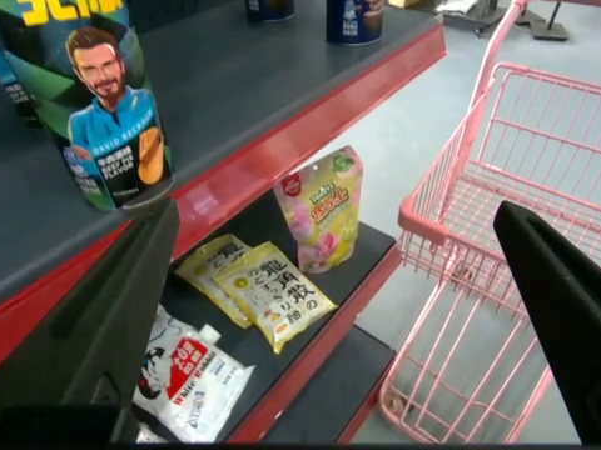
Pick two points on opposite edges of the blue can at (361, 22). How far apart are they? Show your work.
Physical span ≈ 6.2 cm
Endpoints: (327, 22), (382, 22)
Span in the image = 382 - 327 = 55 px
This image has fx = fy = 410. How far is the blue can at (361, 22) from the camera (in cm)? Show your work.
Depth = focal length · physical span / span in the image = 410 · 6.2 / 55 = 46.2 cm
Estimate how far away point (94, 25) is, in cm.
20.8
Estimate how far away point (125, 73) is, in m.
0.229
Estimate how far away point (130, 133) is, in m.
0.245
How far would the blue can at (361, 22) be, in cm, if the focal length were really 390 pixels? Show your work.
Depth = focal length · physical span / span in the image = 390 · 6.2 / 55 = 44.0 cm
